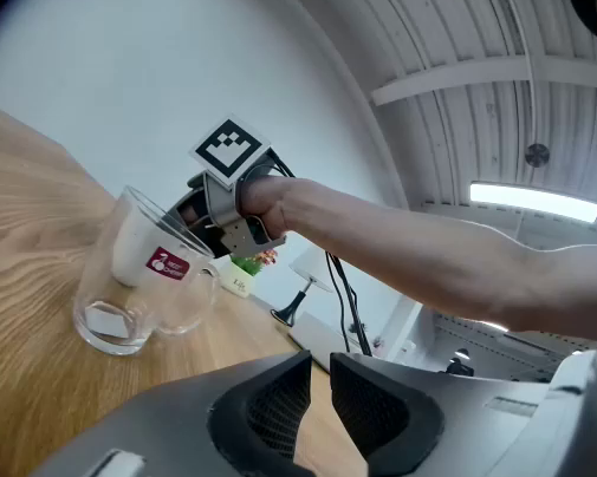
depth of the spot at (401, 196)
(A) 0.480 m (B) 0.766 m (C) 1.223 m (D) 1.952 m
(D)
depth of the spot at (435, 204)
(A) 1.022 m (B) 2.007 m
(B)
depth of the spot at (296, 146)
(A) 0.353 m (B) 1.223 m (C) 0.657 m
(B)
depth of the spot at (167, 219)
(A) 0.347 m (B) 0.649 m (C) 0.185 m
(C)
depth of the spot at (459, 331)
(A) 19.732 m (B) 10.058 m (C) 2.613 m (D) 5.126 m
(C)
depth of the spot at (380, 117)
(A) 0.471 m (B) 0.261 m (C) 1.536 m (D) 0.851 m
(C)
